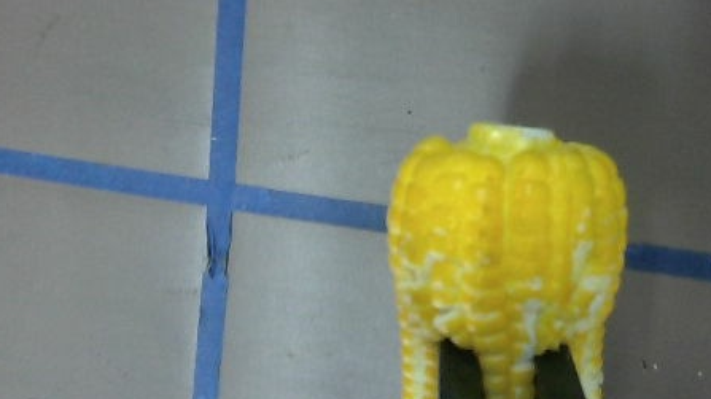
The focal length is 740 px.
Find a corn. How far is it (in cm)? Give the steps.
Pixel: (508, 216)
Opposite edges: (398, 309), (611, 309)
Size in pixels = 611 − 398 = 213 px
Real size ≈ 4.3 cm
Distance = focal length × real size / size in pixels = 740 × 4.3 / 213 = 14.9 cm
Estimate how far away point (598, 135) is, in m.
0.25
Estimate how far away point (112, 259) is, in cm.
27.6
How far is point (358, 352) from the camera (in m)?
0.27
